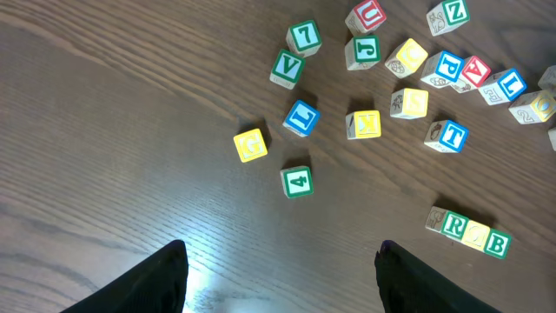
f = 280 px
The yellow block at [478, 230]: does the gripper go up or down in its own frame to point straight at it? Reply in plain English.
To aim directly at the yellow block at [478, 230], the end effector must shift, in its own frame, down.
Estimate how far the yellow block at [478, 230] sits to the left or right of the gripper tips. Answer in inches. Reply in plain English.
The sideways correction needed to align the end effector with the yellow block at [478, 230] is 9.4 inches right.
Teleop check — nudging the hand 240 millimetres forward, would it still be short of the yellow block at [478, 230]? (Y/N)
N
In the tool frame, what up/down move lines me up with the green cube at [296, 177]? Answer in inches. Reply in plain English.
The up/down offset of the green cube at [296, 177] from the tool axis, in gripper coordinates, is 3.4 inches down.
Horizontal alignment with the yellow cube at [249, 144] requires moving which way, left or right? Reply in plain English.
Horizontally, the yellow cube at [249, 144] is offset from the gripper to the left.
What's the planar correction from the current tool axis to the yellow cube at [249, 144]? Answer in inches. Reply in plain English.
Aligning the claw with the yellow cube at [249, 144] in the tool frame takes 1.3 inches left and 2.0 inches down.
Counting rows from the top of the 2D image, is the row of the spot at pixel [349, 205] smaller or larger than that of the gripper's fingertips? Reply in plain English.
The row number is smaller for the spot at pixel [349, 205].
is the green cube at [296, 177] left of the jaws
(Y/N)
N
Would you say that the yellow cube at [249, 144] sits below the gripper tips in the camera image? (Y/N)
N.
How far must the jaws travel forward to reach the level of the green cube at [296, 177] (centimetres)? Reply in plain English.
The approach-axis offset between the TCP and the green cube at [296, 177] is 20.1 centimetres.
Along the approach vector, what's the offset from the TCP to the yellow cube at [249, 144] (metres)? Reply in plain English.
The gripper's remaining advance to be level with the yellow cube at [249, 144] is 0.212 metres.
